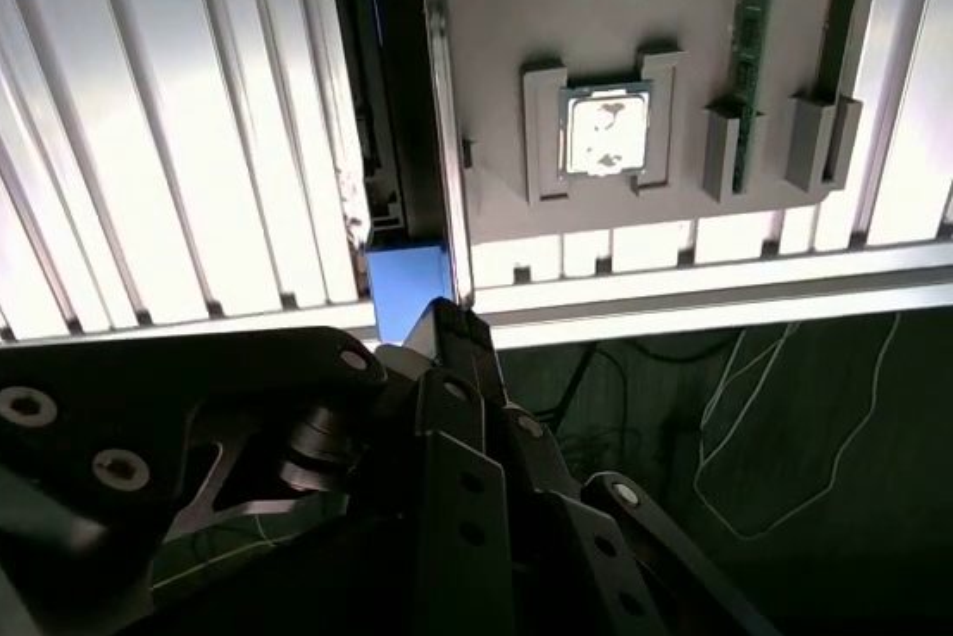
How much jaw opening does the processor chip at pixel 605,119 require?
=> 3.5 cm
Range to the processor chip at pixel 605,119?
=> 28.1 cm
